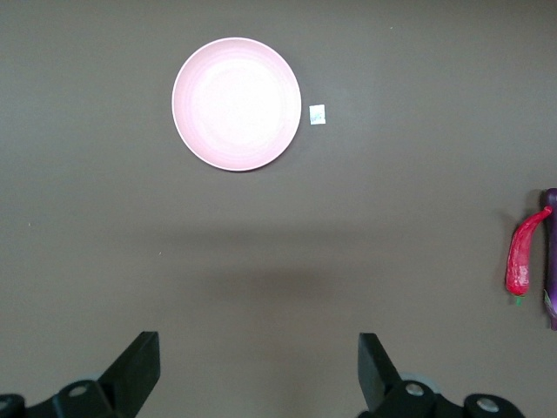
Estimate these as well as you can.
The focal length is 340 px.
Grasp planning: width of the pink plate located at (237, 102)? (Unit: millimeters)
199

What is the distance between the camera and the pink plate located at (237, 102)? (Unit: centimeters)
53.2

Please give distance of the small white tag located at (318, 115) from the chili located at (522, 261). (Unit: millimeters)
421

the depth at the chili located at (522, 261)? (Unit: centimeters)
56.1

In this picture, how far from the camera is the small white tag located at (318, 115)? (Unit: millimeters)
542

